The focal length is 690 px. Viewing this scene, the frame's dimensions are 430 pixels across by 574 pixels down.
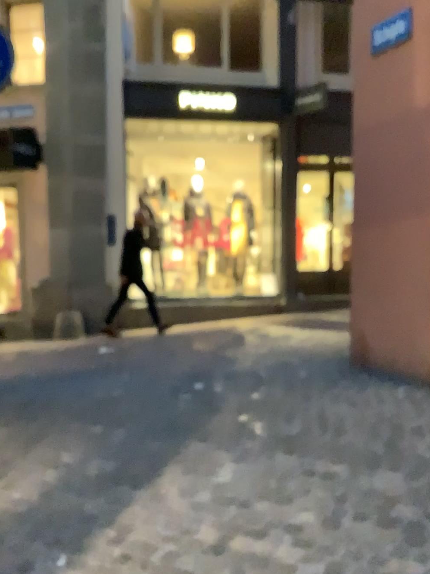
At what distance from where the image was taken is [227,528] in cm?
276

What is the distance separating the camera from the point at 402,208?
16.3 ft

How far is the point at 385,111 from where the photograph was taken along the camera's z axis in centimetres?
509

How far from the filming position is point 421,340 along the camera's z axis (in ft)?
15.9

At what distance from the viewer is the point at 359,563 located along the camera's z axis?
241 cm

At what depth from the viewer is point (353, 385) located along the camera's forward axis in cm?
477

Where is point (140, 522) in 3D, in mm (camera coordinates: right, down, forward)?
(-314, 986, 2861)

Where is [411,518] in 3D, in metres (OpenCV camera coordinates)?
(0.79, 0.93, 2.74)

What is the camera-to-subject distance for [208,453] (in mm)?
3632

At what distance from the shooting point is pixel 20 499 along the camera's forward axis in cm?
319

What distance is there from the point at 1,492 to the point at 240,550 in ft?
4.39

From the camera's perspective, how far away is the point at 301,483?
10.4 feet

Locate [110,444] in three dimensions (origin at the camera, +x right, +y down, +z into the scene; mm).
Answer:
(-589, 890, 3882)
